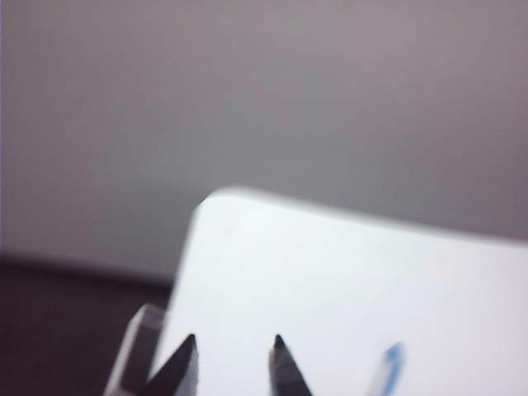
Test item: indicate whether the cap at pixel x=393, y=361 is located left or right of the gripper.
Right.
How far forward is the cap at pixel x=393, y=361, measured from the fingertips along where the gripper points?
Roughly 0.151 m.
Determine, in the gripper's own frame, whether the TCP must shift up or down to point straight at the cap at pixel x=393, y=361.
Down.
